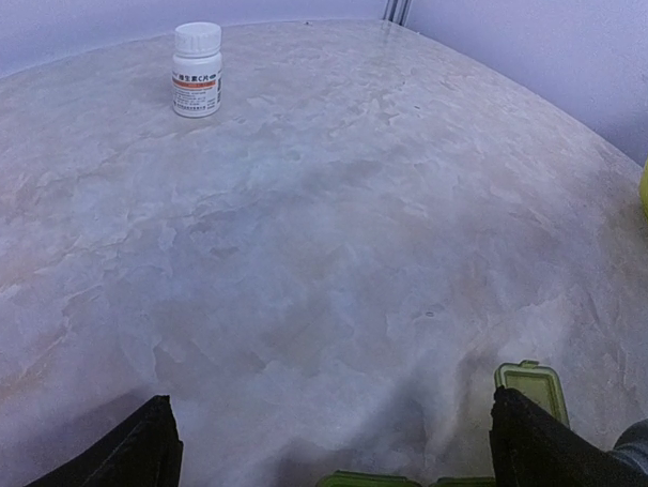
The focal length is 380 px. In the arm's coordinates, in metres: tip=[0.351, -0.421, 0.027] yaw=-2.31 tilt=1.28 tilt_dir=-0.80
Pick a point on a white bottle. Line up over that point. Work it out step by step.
White bottle: pixel (196, 74)
Where the gripper would land: (320, 438)
Offset right in the image ≈ -0.086 m
Offset up in the image ≈ 0.187 m
Image right, in the arm's axes = (cos(yaw), sin(yaw)) = (cos(-2.31), sin(-2.31)) = (-0.674, -0.739)
Image up, in the arm's axes = (-sin(yaw), cos(yaw)) = (0.739, -0.674)
Move = offset right · image right + offset up · image up = -0.086 · (-0.674, -0.739) + 0.187 · (0.739, -0.674) = (0.196, -0.062) m
New position = tip + move = (0.351, -0.421) + (0.196, -0.062) = (0.547, -0.483) m
Length of the move = √(0.196² + (-0.062)²) = 0.206 m
Lined up to begin with (within 0.02 m)? 0.206 ≥ 0.02, so no
